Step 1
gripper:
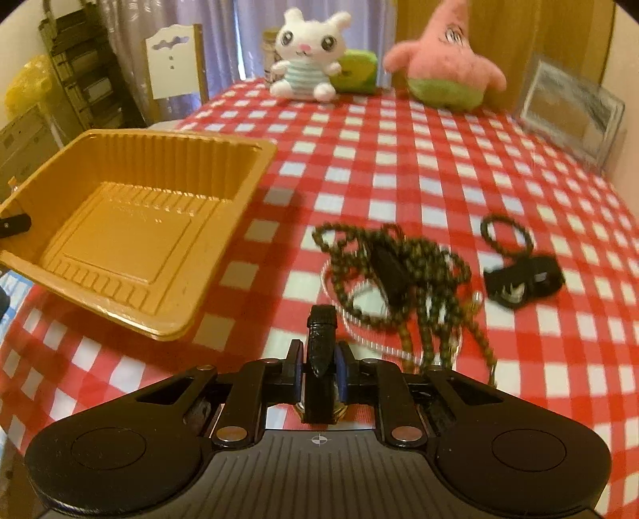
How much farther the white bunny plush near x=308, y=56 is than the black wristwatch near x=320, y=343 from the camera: 280mm.
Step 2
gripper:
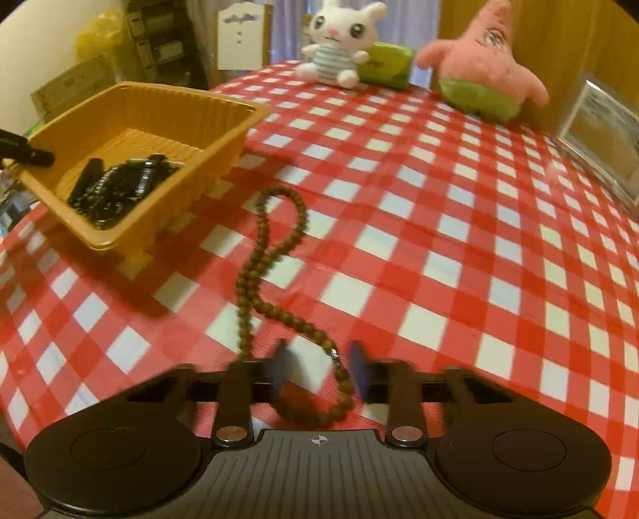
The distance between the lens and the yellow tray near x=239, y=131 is 229mm.
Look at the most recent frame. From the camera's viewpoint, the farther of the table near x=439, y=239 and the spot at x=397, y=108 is the spot at x=397, y=108.
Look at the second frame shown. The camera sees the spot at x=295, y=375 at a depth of 162mm.
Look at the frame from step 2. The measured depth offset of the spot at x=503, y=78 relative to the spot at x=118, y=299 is 142mm.
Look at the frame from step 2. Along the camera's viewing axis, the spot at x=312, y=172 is 288mm out.
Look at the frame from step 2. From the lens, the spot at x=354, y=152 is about 316mm away.
